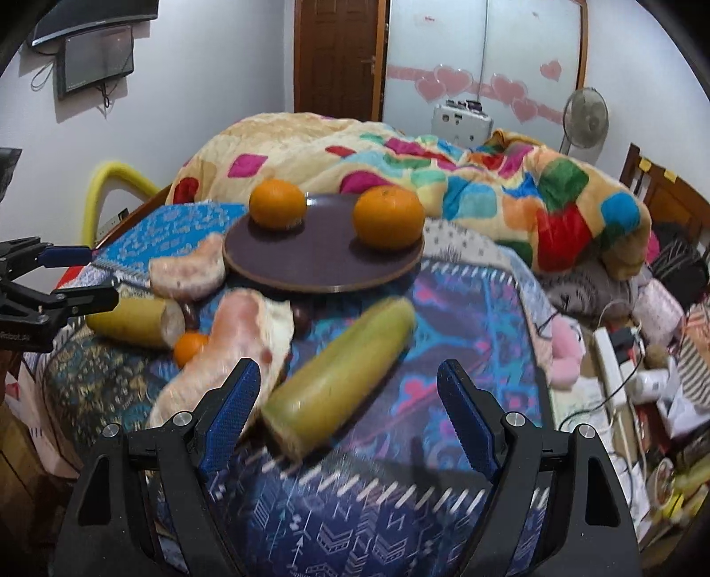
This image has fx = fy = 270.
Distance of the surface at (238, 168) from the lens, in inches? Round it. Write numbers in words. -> twenty-two inches
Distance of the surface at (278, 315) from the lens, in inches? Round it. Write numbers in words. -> seven inches
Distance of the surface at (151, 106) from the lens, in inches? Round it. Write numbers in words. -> thirty-five inches
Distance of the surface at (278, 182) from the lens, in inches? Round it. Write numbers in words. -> eleven inches
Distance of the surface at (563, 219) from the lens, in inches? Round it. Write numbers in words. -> seventeen inches
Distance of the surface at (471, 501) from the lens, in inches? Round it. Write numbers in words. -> four inches
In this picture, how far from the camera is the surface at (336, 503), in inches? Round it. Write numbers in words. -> four inches
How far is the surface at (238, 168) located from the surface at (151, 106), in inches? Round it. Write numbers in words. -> forty-two inches
